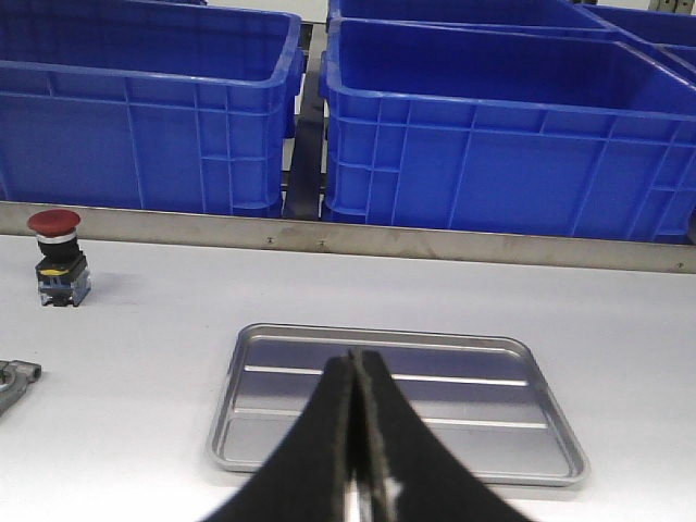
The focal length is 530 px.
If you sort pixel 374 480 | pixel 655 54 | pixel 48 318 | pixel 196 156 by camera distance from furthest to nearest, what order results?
pixel 655 54
pixel 196 156
pixel 48 318
pixel 374 480

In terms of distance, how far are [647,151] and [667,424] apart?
283 millimetres

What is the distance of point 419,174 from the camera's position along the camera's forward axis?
56.3 centimetres

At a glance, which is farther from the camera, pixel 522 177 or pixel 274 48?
pixel 274 48

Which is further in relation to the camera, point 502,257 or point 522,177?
point 502,257

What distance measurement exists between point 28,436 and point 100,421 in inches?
1.61

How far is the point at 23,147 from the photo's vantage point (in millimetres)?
540

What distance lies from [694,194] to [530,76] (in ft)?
1.077

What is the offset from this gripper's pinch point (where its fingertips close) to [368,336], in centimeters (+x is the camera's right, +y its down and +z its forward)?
(1.7, 4.2, 33.4)

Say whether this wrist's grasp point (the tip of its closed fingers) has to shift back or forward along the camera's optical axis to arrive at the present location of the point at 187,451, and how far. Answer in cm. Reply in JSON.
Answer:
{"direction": "forward", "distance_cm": 21.9}

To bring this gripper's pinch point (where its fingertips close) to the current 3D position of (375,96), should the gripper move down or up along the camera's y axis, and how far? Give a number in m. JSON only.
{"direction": "up", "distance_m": 0.177}

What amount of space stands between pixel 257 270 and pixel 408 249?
172 mm

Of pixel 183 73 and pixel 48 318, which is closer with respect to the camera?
pixel 48 318

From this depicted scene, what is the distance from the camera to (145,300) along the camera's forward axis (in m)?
0.483

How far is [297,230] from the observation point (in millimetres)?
588

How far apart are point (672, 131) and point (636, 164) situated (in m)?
0.044

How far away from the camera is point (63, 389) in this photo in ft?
1.232

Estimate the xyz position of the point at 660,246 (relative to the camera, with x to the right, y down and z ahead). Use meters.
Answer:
(0.356, -0.003, 0.610)

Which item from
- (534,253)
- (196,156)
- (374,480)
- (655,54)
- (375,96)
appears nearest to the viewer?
(374,480)

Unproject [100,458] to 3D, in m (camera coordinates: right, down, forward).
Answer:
(-0.147, 0.126, 0.326)

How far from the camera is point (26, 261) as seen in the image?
52.7 centimetres

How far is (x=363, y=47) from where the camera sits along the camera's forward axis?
790 mm

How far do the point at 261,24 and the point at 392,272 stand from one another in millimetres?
432

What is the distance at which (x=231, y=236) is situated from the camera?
58.9 cm

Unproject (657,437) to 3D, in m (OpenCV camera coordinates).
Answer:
(0.221, 0.133, 0.381)

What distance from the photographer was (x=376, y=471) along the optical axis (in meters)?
0.073

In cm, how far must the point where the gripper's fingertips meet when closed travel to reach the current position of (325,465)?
4.4
